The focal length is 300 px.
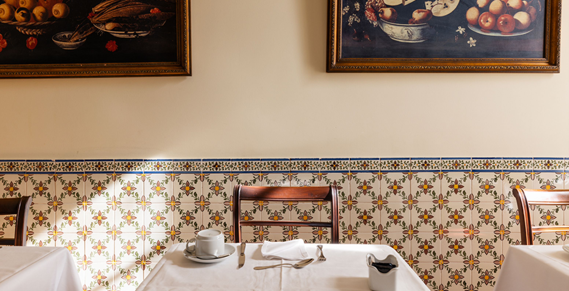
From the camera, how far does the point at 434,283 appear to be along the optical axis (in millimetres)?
1774

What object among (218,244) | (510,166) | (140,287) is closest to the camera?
(140,287)

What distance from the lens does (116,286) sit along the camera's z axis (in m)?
1.80

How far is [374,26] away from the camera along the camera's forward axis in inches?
67.9

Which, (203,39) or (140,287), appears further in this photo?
(203,39)

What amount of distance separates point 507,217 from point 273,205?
1.40 metres

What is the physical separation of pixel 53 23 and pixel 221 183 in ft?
4.55

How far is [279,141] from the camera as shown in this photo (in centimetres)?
178

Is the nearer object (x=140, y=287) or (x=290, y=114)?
(x=140, y=287)

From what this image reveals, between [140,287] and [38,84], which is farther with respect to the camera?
[38,84]

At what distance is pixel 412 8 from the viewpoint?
172 centimetres

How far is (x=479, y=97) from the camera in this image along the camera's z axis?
5.79ft

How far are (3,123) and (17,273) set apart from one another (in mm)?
1447

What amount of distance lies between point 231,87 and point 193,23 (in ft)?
1.43

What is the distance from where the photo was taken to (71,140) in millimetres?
1795

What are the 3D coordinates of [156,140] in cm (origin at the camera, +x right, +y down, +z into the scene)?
(-77, -3, 179)

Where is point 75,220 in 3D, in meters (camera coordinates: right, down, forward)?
(-1.26, 0.45, 1.79)

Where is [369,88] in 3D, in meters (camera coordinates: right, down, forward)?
(0.51, -0.34, 1.76)

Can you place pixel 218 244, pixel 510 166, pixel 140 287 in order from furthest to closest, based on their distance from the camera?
1. pixel 510 166
2. pixel 218 244
3. pixel 140 287

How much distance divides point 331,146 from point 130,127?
1.22 m

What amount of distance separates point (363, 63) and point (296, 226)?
1.04 metres

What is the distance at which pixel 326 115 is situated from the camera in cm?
177

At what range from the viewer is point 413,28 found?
172cm
